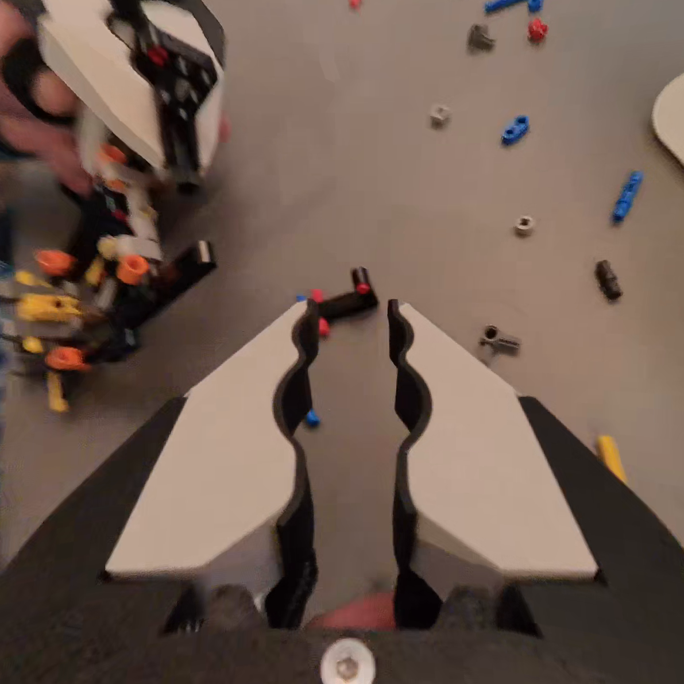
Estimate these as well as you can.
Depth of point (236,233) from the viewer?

25.9 cm.

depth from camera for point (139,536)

6.7 cm.

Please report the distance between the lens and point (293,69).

30.3 cm.

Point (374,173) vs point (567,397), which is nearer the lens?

Point (567,397).

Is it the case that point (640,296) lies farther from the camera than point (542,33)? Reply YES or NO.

NO.

